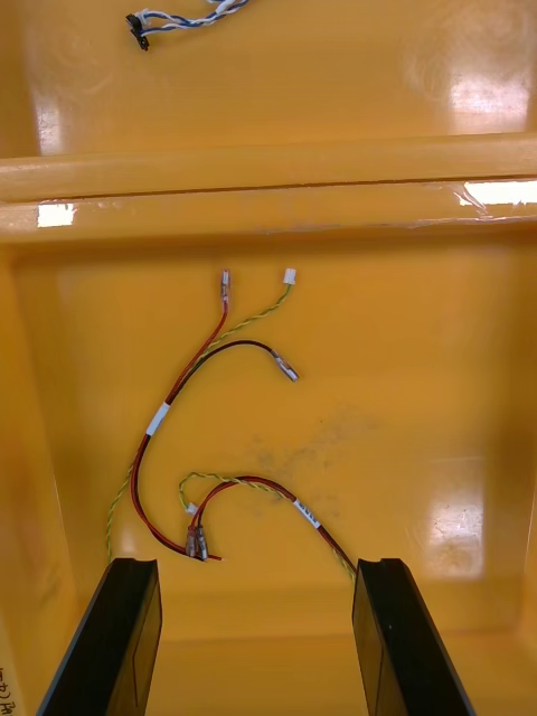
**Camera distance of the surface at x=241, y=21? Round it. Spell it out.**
Twenty-one centimetres.

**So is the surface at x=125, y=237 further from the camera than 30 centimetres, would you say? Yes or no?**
No.

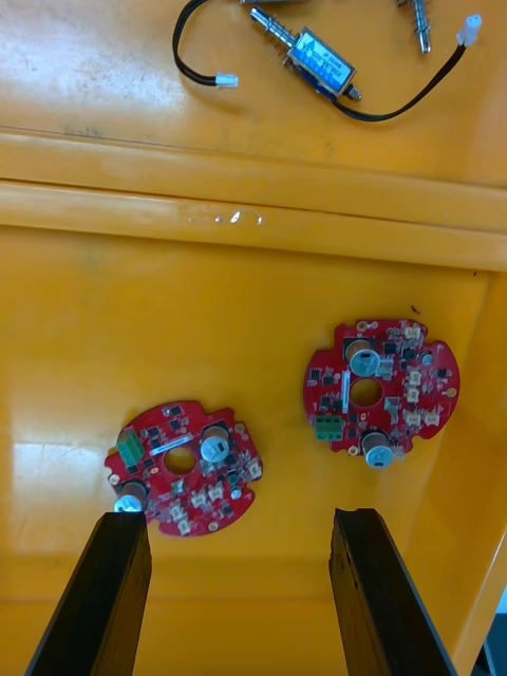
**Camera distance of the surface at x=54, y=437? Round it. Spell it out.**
Twenty-five centimetres.

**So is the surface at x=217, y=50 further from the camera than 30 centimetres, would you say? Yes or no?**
No.

